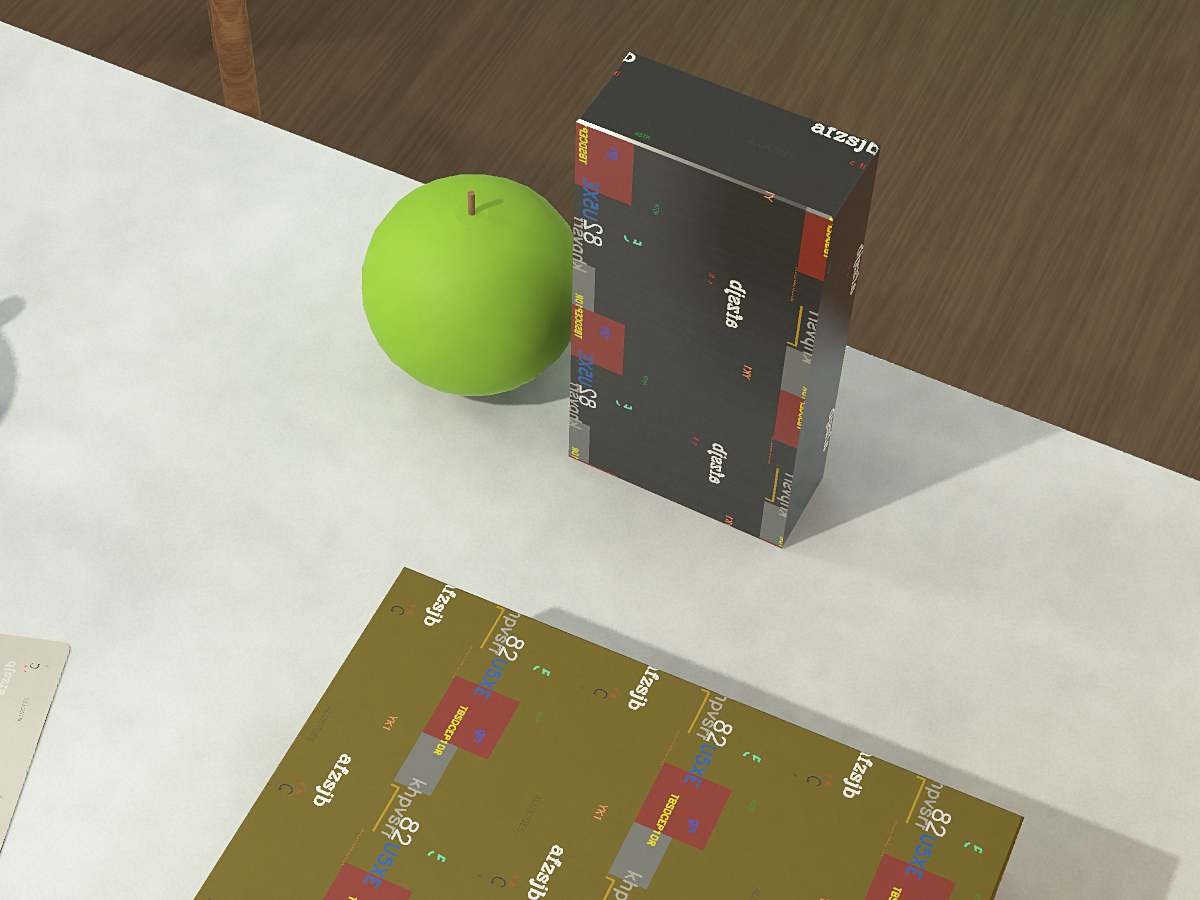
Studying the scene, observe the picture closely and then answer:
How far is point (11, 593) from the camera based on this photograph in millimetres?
768

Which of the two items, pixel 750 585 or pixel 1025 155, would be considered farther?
pixel 1025 155

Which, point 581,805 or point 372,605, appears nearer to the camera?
point 581,805

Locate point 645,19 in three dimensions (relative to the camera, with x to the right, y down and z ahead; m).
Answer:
(0.048, -0.450, 2.298)

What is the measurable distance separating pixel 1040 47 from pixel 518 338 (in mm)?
1628

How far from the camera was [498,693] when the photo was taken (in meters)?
0.675

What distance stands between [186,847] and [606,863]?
0.498ft

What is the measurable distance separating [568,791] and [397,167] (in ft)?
5.118

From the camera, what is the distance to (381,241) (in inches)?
31.08

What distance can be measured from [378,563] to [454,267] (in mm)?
108

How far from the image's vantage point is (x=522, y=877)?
638 mm

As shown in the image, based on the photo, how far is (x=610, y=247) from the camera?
712 millimetres

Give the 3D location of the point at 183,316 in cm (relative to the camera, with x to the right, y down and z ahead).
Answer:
(-16.0, -5.1, 84.8)

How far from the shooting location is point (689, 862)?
25.27 inches

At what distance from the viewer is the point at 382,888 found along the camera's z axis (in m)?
0.634

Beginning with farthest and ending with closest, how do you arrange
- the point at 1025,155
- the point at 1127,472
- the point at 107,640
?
1. the point at 1025,155
2. the point at 1127,472
3. the point at 107,640

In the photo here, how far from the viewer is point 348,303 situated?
0.854 metres
